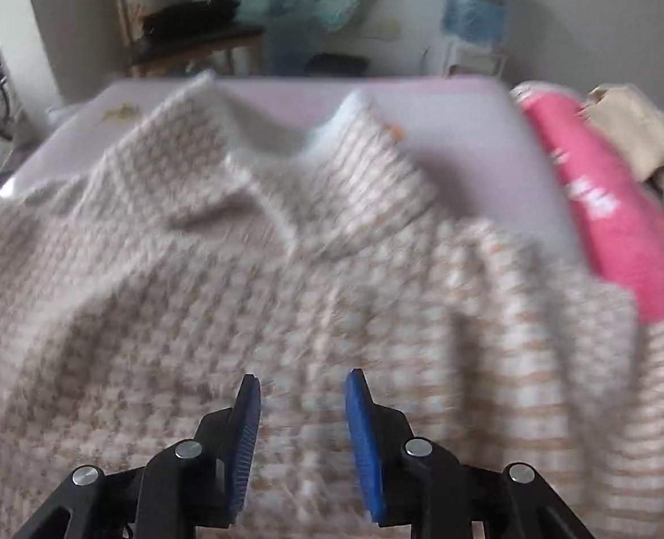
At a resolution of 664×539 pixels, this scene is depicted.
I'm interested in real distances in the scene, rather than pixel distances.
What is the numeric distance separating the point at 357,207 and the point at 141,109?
12.75 inches

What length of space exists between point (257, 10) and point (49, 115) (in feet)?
3.41

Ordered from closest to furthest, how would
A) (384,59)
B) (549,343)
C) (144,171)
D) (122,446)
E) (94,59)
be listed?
(122,446), (549,343), (144,171), (94,59), (384,59)

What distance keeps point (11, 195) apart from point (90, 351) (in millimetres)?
285

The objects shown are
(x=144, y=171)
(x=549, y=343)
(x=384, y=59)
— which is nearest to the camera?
(x=549, y=343)

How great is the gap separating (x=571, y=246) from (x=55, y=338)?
31.7cm

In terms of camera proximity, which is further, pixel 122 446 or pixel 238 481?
pixel 122 446

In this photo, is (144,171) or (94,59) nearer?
(144,171)

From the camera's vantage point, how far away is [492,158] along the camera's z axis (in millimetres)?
271

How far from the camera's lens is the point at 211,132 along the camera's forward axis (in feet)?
0.80

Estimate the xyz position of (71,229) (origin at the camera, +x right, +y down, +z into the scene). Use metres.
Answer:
(-0.177, -0.031, 0.192)

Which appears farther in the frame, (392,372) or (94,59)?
(94,59)

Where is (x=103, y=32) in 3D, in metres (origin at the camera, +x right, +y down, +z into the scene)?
(-0.929, -1.052, 0.993)

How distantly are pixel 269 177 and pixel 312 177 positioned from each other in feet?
0.09

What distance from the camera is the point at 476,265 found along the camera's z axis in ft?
0.58

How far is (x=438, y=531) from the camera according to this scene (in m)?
0.05

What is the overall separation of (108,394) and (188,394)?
0.04 meters

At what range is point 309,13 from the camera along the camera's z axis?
48.46 inches

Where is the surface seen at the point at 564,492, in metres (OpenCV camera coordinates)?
(0.098, 0.087, 0.097)

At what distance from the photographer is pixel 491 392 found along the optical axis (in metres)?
0.13

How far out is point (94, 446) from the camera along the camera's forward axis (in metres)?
0.11

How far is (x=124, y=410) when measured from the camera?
12.1cm

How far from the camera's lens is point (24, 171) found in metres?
0.28
